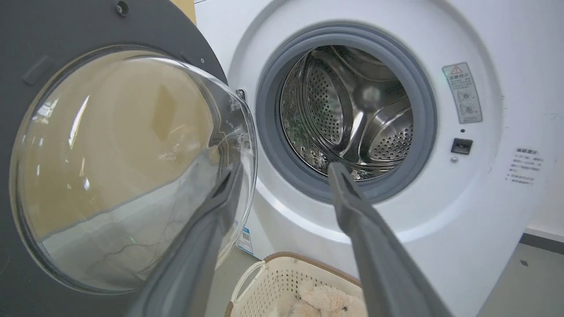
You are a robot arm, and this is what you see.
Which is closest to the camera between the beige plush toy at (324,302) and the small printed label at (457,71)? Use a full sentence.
Of the small printed label at (457,71) and the beige plush toy at (324,302), the one nearer the lens is the small printed label.
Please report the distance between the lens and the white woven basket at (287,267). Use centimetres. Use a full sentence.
In this image, the depth of the white woven basket at (287,267) is roughly 55.5cm.
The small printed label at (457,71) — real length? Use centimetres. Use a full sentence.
A ruler laid along the small printed label at (457,71) would read about 7.9cm.
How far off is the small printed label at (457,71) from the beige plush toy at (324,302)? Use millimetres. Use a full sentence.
The Euclidean distance from the beige plush toy at (324,302) to the small printed label at (457,71) measures 469mm.
